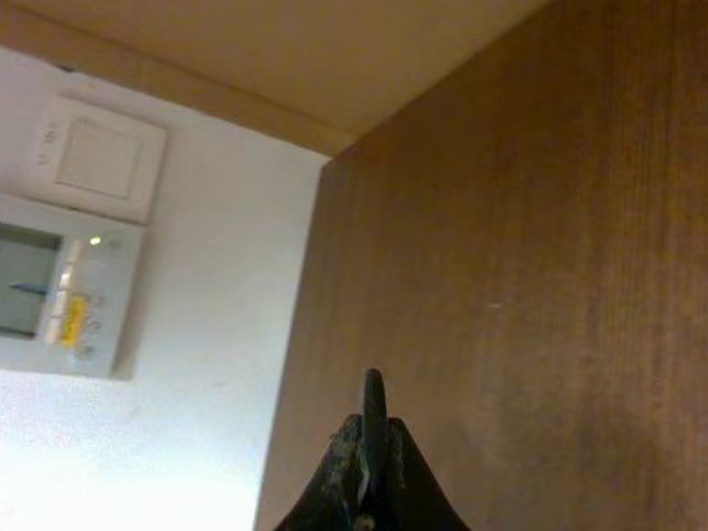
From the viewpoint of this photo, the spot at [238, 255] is 43.6 cm away.
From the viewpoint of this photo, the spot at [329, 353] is 36.8 cm away.
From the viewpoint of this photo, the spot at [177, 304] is 41.2 cm away.
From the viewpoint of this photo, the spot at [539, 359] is 18.9 cm away.
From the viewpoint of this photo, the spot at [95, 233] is 37.4 cm away.
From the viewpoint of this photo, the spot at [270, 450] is 43.2 cm away.
